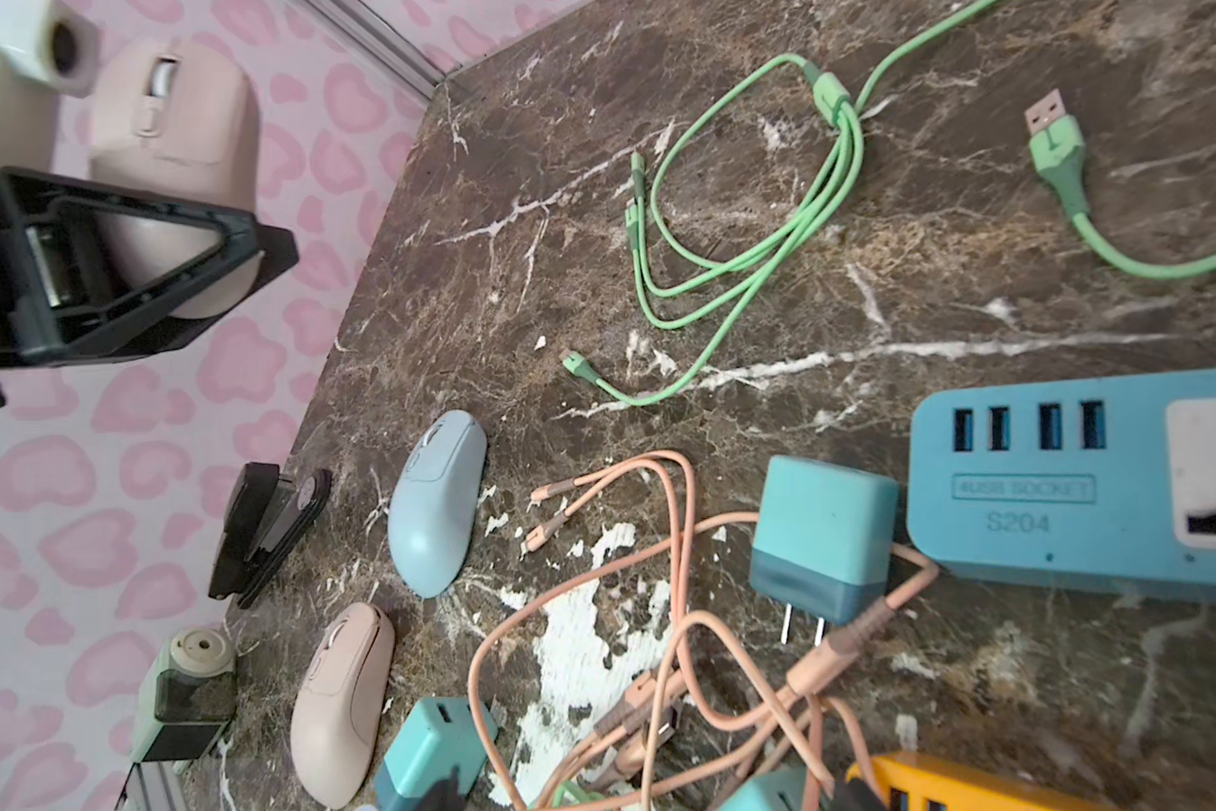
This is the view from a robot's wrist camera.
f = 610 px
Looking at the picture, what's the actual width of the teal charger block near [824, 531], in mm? My estimate is 45 mm.
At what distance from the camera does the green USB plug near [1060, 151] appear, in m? Somewhere near 0.211 m.
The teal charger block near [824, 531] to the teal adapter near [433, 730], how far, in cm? The distance is about 20.6 cm.
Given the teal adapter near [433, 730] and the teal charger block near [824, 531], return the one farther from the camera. Farther: the teal adapter
